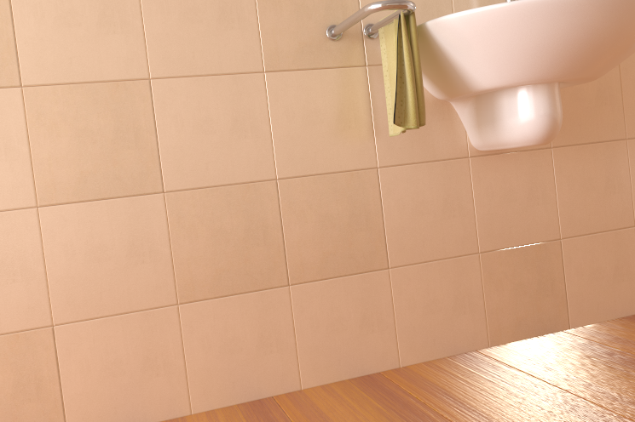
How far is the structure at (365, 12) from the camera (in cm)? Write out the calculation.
Edge pixels: (333, 40), (405, 0)
Physical size: about 19.8 cm
Apparent size = sqrt((405 - 333)^2 + (40 - 0)^2) = 82 px
Focal length: about 760 px
Distance from the camera = focal length * physical size / apparent size = 760 * 19.8 / 82 = 183.5 cm
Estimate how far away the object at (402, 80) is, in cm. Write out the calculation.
Edge pixels: (402, 11), (414, 128)
Physical size: about 28.5 cm
Apparent size = sqrt((414 - 402)^2 + (128 - 11)^2) = 118 px
Distance from the camera = focal length * physical size / apparent size = 760 * 28.5 / 118 = 183.6 cm
